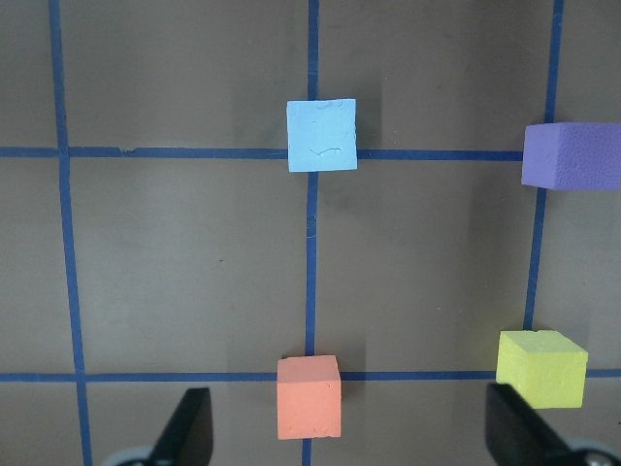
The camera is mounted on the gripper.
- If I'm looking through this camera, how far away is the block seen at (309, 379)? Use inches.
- Approx. 17.1 inches
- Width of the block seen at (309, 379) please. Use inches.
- Approx. 2.4 inches
